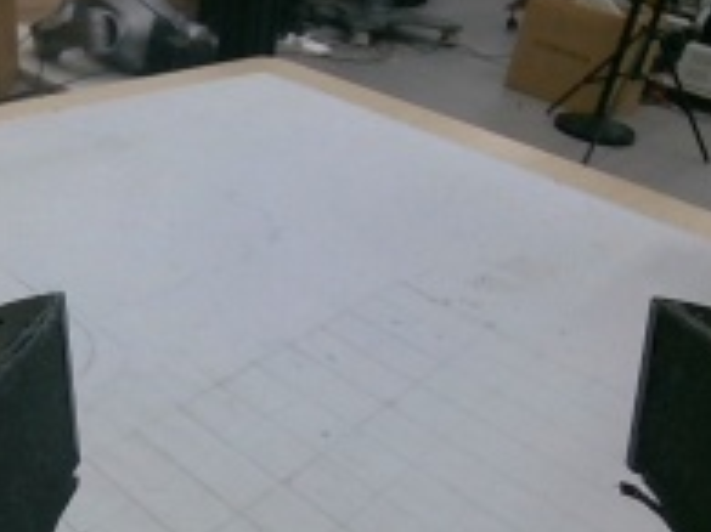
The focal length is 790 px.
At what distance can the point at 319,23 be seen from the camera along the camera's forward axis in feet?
10.870

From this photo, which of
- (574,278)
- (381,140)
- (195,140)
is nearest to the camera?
(574,278)

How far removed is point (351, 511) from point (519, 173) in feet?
1.093

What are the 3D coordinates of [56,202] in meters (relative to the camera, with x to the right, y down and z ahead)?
(-0.148, -0.032, 0.381)

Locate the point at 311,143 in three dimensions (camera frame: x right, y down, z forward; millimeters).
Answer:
(-29, -78, 509)

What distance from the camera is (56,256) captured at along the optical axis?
337mm

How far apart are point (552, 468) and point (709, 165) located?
8.562 ft

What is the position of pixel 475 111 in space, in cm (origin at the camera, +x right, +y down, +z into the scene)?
(39.3, -51.6, 272.8)

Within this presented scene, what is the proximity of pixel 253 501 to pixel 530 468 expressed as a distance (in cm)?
9.8

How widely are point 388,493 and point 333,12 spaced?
3236 mm

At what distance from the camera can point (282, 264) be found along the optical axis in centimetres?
36.7

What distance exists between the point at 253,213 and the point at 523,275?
0.139m

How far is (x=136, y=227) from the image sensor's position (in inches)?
14.70

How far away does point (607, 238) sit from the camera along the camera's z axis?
45.5cm

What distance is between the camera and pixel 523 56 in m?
3.025

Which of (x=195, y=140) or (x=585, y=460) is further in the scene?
(x=195, y=140)

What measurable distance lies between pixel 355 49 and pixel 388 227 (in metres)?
2.852

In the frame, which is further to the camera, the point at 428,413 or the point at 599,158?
the point at 599,158

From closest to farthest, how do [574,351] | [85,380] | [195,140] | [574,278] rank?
[85,380] → [574,351] → [574,278] → [195,140]

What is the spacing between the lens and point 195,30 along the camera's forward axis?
2.476 m

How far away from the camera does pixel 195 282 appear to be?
0.339 metres

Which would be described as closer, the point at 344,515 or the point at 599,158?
the point at 344,515

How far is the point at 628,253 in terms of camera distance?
443 mm
